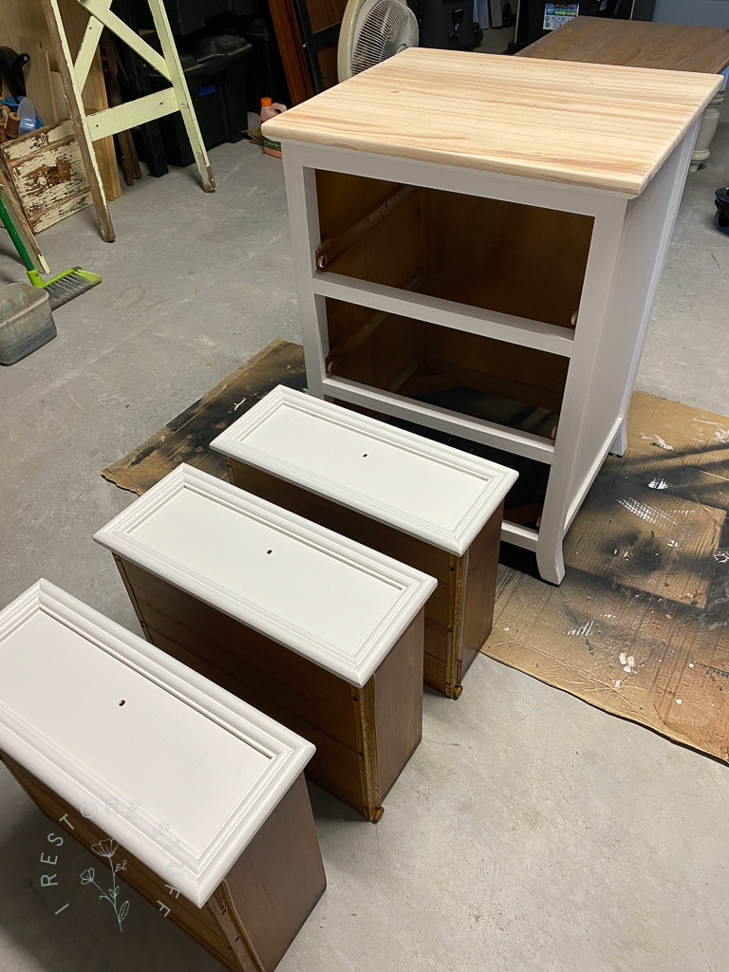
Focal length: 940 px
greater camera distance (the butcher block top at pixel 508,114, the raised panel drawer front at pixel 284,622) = The butcher block top.
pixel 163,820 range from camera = 97 cm.
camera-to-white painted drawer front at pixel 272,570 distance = 119 cm.
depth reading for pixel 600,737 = 137 cm.
